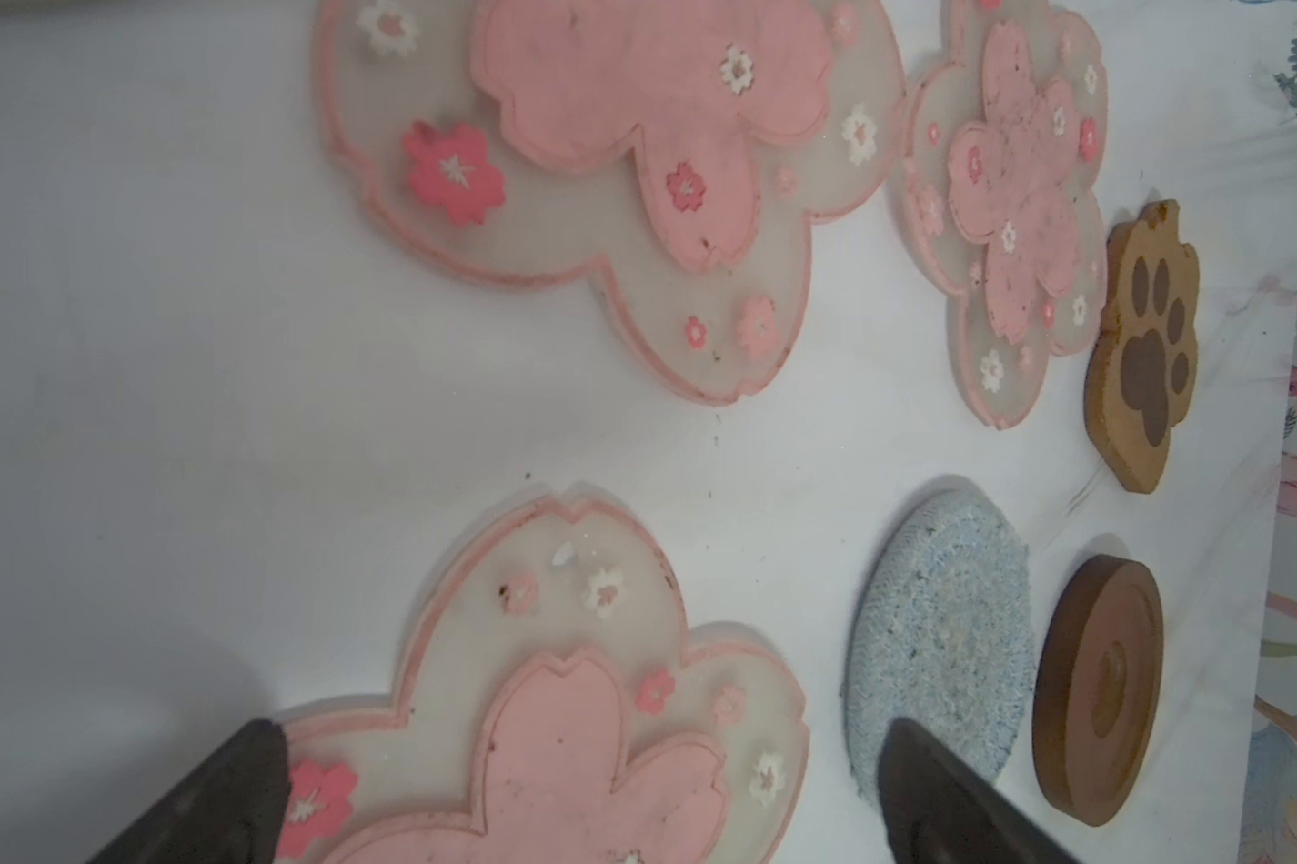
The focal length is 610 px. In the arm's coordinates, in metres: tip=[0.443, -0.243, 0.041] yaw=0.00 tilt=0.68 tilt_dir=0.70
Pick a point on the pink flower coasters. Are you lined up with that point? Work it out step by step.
Pink flower coasters: at (618, 116)
Where the gripper would land if it went straight down: (493, 681)
Error right in the picture ≈ 0.027 m
Error up in the picture ≈ 0.106 m
Picture right, in the arm's axes = (cos(yaw), sin(yaw)) = (cos(0.00), sin(0.00)) = (1.000, 0.000)
Picture up, in the arm's axes = (-sin(yaw), cos(yaw)) = (0.000, 1.000)
Move = error right × picture right + error up × picture up = 0.027 × (1.000, 0.000) + 0.106 × (0.000, 1.000) = (0.027, 0.106) m
Target = tip + move = (0.443, -0.243) + (0.027, 0.106) = (0.470, -0.137) m
Length of the move = √(0.027² + 0.106²) = 0.109 m
Lined up (within 0.02 m)? 0.109 ≥ 0.02, so no
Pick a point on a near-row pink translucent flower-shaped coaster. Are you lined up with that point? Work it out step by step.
Near-row pink translucent flower-shaped coaster: at (549, 787)
Where the gripper would land if it went straight down: (493, 681)
Error right in the picture ≈ 0.012 m
Error up in the picture ≈ -0.024 m
Picture right, in the arm's axes = (cos(yaw), sin(yaw)) = (cos(0.00), sin(0.00)) = (1.000, 0.000)
Picture up, in the arm's axes = (-sin(yaw), cos(yaw)) = (0.000, 1.000)
Move = error right × picture right + error up × picture up = 0.012 × (1.000, 0.000) + (-0.024) × (0.000, 1.000) = (0.012, -0.024) m
Target = tip + move = (0.443, -0.243) + (0.012, -0.024) = (0.455, -0.267) m
Length of the move = √(0.012² + (-0.024)²) = 0.027 m
Lined up (within 0.02 m)? 0.027 ≥ 0.02, so no
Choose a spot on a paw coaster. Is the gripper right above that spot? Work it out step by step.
Paw coaster: at (1145, 353)
Where the gripper would land if it went straight down: (493, 681)
Error right in the picture ≈ 0.318 m
Error up in the picture ≈ 0.066 m
Picture right, in the arm's axes = (cos(yaw), sin(yaw)) = (cos(0.00), sin(0.00)) = (1.000, 0.000)
Picture up, in the arm's axes = (-sin(yaw), cos(yaw)) = (0.000, 1.000)
Move = error right × picture right + error up × picture up = 0.318 × (1.000, 0.000) + 0.066 × (0.000, 1.000) = (0.318, 0.066) m
Target = tip + move = (0.443, -0.243) + (0.318, 0.066) = (0.761, -0.177) m
Length of the move = √(0.318² + 0.066²) = 0.325 m
Lined up (within 0.02 m)? 0.325 ≥ 0.02, so no
